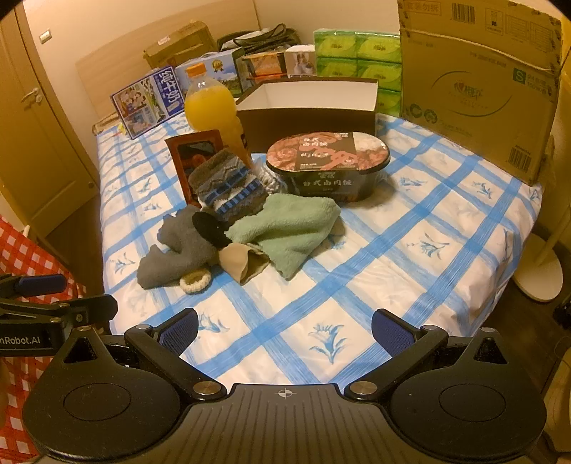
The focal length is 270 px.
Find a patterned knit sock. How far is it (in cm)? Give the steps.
Pixel: (223, 182)
Edges: (207, 205), (251, 171)
Apparent span = sqrt((251 - 207)^2 + (205 - 171)^2) = 56 px
Physical span: about 9.0 cm
Distance = focal length * physical span / apparent span = 270 * 9.0 / 56 = 43.4 cm
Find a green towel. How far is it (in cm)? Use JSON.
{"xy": [292, 224], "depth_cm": 37.8}
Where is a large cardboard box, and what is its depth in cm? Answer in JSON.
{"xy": [482, 89], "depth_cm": 37.3}
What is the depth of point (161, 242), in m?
0.470
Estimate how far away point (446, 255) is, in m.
0.353
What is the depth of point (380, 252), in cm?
38.1
